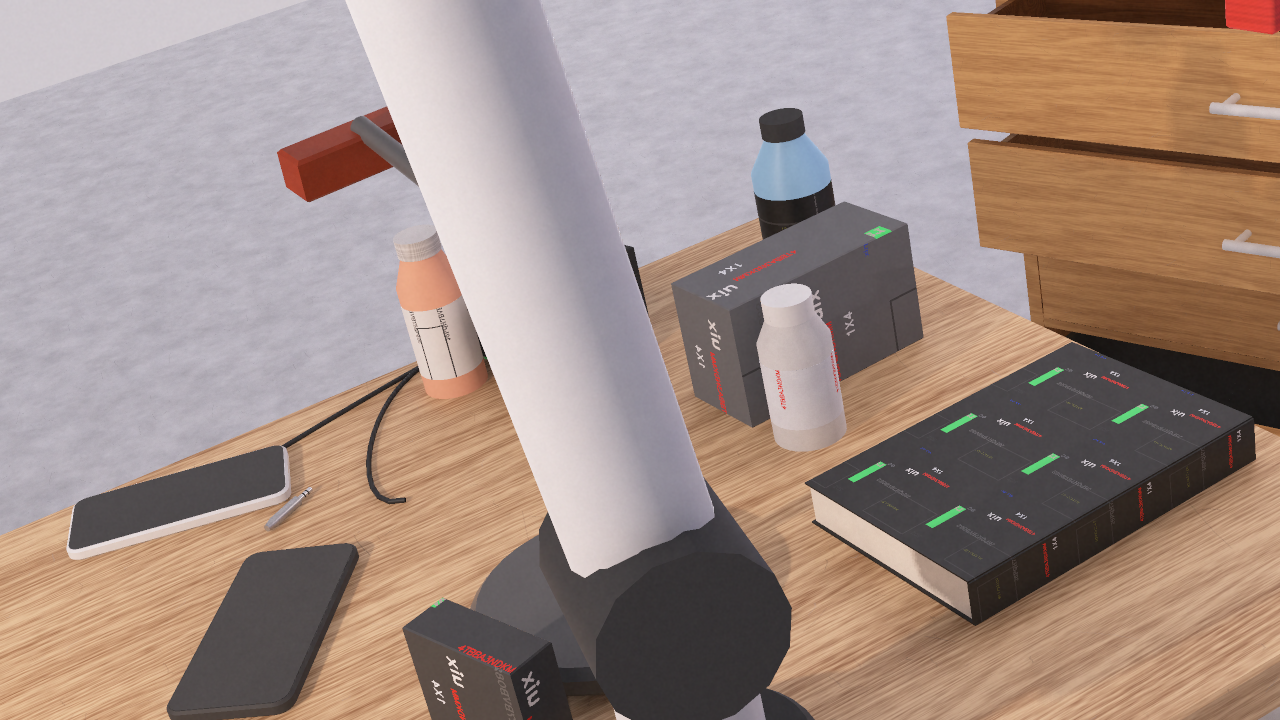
what is distance between the book seen at (1029, 478) and the plug seen at (286, 510)
=> Roughly 18.1 inches
Give me the range from the camera to point (698, 319).
=> Roughly 43.3 inches
Is it the plug seen at (286, 510) or the book seen at (1029, 478) that's farther from the camera?
=> The plug
If I'm looking through this camera, how far away is the bottle seen at (799, 371)?
=> Roughly 40.8 inches
